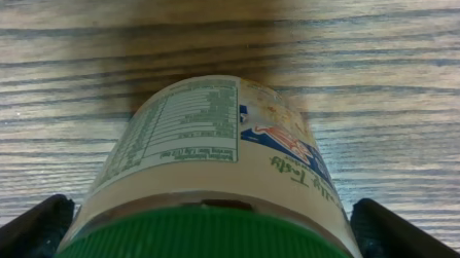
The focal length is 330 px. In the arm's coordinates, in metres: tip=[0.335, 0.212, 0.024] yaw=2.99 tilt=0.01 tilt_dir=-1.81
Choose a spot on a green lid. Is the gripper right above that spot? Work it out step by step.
Green lid: pixel (203, 243)
Going straight down, the gripper lands at: (221, 153)
Gap right in the image ≈ -0.002 m
Gap up in the image ≈ 0.028 m, after correcting for the viewing angle (in raw pixels, the point is below the landing spot)
Image right, in the arm's axes = (cos(yaw), sin(yaw)) = (cos(2.99), sin(2.99)) = (-0.989, 0.151)
Image up, in the arm's axes = (-sin(yaw), cos(yaw)) = (-0.151, -0.989)
Move = gap right × image right + gap up × image up = -0.002 × (-0.989, 0.151) + 0.028 × (-0.151, -0.989) = (-0.002, -0.028) m
Target = tip + move = (0.335, 0.212) + (-0.002, -0.028) = (0.333, 0.184) m
Distance to move = √((-0.002)² + (-0.028)²) = 0.028 m
Lined up (within 0.02 m)? 0.028 ≥ 0.02, so no
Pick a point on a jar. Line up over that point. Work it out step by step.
Jar: pixel (215, 150)
Going straight down, the gripper lands at: (221, 153)
Gap right in the image ≈ -0.002 m
Gap up in the image ≈ 0.030 m
Image right, in the arm's axes = (cos(yaw), sin(yaw)) = (cos(2.99), sin(2.99)) = (-0.989, 0.151)
Image up, in the arm's axes = (-sin(yaw), cos(yaw)) = (-0.151, -0.989)
Move = gap right × image right + gap up × image up = -0.002 × (-0.989, 0.151) + 0.030 × (-0.151, -0.989) = (-0.003, -0.030) m
Target = tip + move = (0.335, 0.212) + (-0.003, -0.030) = (0.332, 0.182) m
Distance to move = √((-0.003)² + (-0.030)²) = 0.030 m
Lined up to begin with (within 0.02 m)? 0.030 ≥ 0.02, so no
